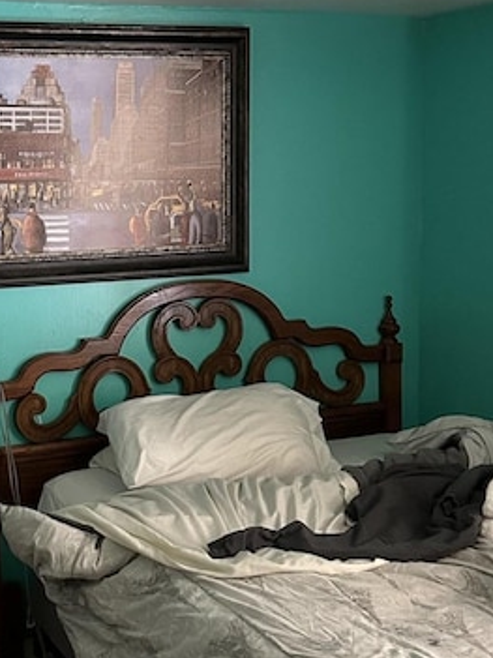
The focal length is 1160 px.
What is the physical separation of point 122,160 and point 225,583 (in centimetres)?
138

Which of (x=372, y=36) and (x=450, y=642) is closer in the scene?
(x=450, y=642)

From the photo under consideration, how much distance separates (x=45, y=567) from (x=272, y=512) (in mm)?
579

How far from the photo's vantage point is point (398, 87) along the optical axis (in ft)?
12.7

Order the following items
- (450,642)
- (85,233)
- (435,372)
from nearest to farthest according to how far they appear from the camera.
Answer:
1. (450,642)
2. (85,233)
3. (435,372)

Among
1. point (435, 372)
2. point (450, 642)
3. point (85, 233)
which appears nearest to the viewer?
point (450, 642)

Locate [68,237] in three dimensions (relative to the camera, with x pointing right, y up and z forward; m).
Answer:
(-0.52, 0.27, 3.35)

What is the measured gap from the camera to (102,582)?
2788mm

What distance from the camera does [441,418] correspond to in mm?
3545

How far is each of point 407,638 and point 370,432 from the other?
5.18ft

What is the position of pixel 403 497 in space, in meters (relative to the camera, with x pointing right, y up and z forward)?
(0.39, -0.43, 3.01)

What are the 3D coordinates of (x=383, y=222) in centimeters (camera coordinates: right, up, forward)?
(45, 36, 390)

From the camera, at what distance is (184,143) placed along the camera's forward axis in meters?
3.49

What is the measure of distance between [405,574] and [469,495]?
0.35 m

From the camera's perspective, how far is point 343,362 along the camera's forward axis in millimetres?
3863

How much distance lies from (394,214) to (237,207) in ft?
2.02

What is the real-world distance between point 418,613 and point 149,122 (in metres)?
1.65

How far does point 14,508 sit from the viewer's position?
302cm

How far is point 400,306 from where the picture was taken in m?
3.98

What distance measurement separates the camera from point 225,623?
7.83 feet

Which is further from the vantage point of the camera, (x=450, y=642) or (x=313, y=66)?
(x=313, y=66)

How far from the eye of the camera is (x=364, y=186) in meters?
3.86
